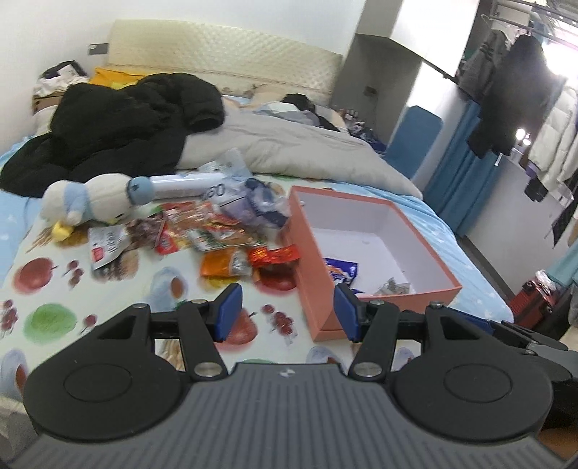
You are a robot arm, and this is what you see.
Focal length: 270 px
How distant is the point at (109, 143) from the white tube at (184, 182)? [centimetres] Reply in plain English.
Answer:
A straight line from the white tube at (184, 182) to the point at (109, 143) would be 27 centimeters long.
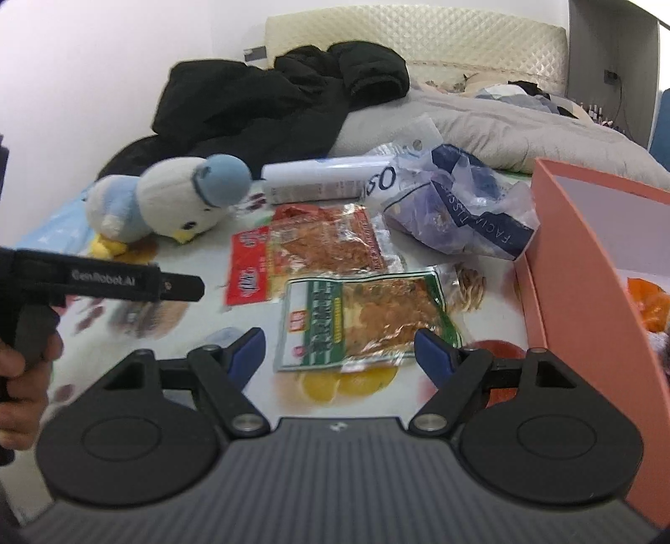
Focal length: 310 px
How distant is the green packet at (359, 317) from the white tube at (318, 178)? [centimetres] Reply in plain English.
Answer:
A straight line from the white tube at (318, 178) to the green packet at (359, 317) would be 22 centimeters long.
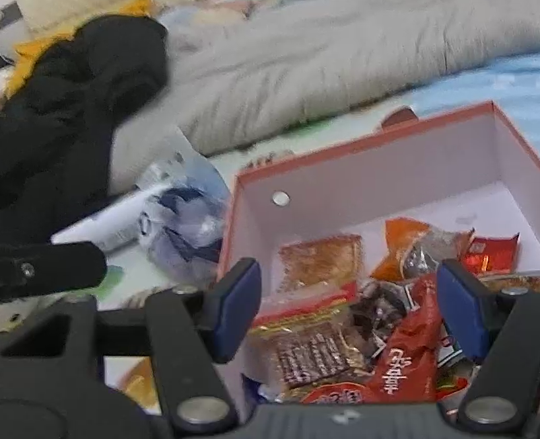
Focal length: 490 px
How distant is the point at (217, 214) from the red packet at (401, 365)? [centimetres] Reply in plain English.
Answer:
A straight line from the red packet at (401, 365) to the point at (217, 214) would be 29 centimeters long.
